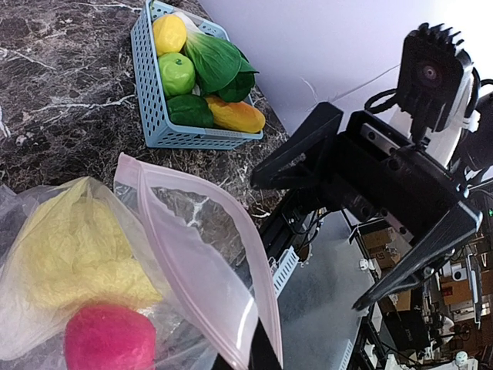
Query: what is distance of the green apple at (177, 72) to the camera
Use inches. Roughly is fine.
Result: 14 in
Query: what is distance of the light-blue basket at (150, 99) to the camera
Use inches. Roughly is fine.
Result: 15 in
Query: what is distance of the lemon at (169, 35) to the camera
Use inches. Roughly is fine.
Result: 14 in
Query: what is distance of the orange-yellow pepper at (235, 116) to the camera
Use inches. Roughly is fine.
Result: 17 in
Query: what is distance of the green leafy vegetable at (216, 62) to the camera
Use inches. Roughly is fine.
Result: 15 in
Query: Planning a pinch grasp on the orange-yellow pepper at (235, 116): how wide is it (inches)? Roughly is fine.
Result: 2 in
